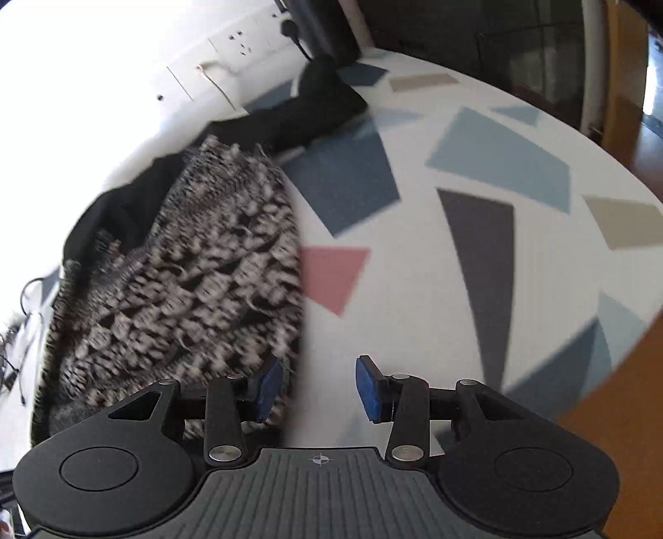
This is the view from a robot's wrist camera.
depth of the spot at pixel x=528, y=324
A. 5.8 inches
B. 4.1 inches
A
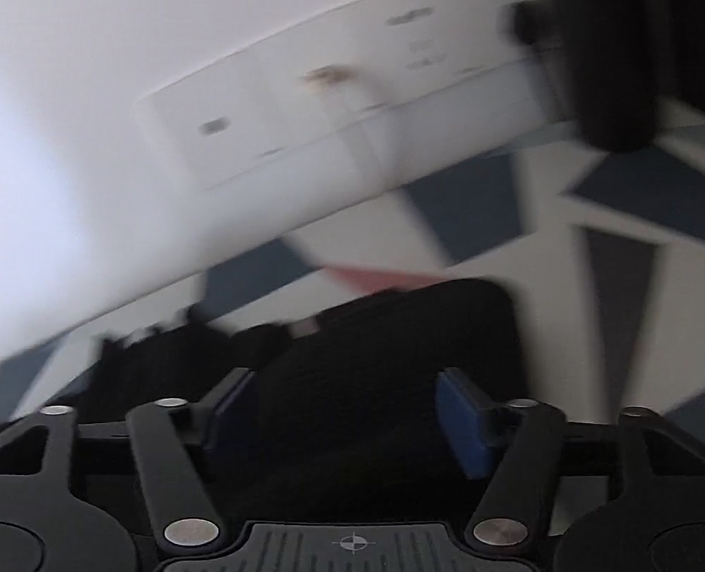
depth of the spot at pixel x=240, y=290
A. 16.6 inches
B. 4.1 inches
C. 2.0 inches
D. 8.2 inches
A
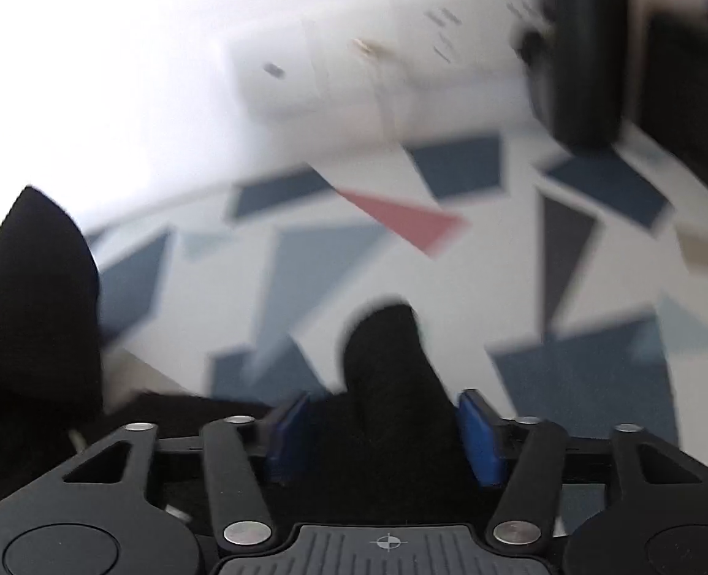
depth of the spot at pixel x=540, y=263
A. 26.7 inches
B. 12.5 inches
B
